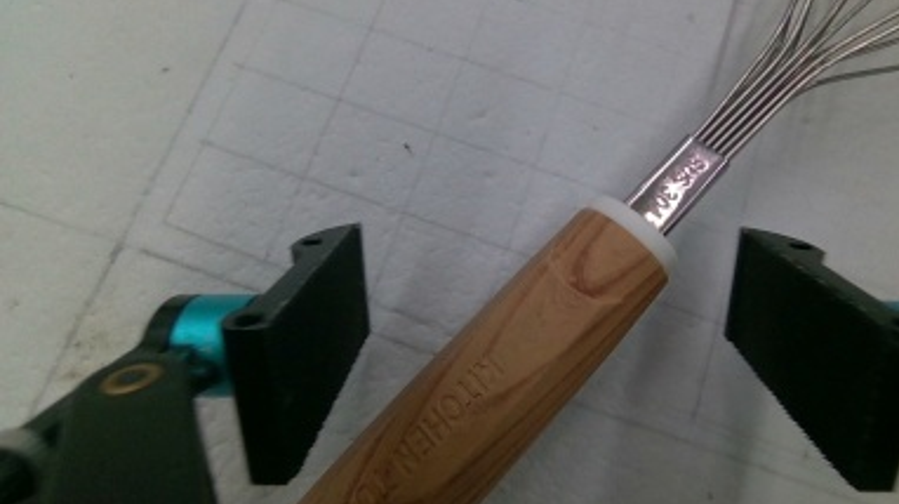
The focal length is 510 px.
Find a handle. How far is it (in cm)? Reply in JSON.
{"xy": [441, 443], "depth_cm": 8.4}
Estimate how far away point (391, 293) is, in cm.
10.8
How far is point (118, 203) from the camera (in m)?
0.11
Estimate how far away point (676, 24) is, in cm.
12.5
